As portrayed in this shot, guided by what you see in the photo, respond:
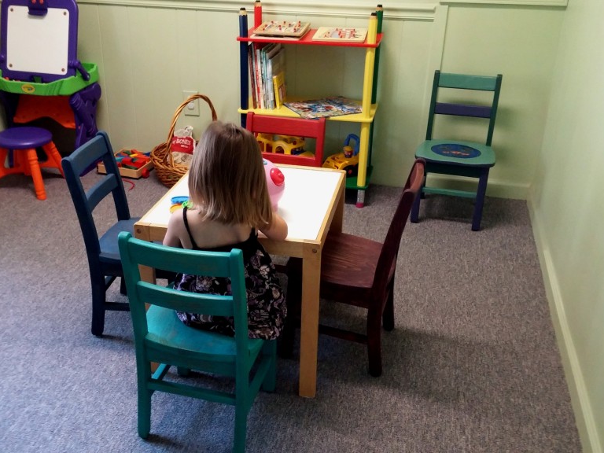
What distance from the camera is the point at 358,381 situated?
6.79ft

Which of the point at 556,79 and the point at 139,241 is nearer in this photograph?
the point at 139,241

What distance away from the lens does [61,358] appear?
6.99 feet

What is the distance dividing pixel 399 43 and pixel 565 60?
0.81 metres

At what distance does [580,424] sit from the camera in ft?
6.17

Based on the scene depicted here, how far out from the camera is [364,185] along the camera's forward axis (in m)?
3.24

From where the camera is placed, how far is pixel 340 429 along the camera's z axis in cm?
187

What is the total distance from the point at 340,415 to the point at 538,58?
2181 millimetres

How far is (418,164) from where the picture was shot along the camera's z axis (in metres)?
1.96

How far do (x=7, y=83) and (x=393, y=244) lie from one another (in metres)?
2.51

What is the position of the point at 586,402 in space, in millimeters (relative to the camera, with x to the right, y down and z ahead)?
(845, 523, 1895)

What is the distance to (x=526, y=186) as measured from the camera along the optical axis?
11.3 ft

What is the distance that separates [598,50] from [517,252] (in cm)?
94

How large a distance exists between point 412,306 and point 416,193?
848mm

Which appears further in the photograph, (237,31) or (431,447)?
(237,31)

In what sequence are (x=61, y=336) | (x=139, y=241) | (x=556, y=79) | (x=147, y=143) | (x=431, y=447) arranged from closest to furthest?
(x=139, y=241) → (x=431, y=447) → (x=61, y=336) → (x=556, y=79) → (x=147, y=143)

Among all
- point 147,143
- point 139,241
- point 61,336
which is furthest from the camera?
point 147,143

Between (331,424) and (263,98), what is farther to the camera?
(263,98)

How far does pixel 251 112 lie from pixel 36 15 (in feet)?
5.16

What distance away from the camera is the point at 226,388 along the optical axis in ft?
6.63

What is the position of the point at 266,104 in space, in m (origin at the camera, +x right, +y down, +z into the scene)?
(-0.19, -0.64, 3.28)

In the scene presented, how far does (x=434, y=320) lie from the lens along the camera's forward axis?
240cm

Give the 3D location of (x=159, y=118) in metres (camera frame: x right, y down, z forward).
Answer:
(-0.86, -0.65, 3.73)
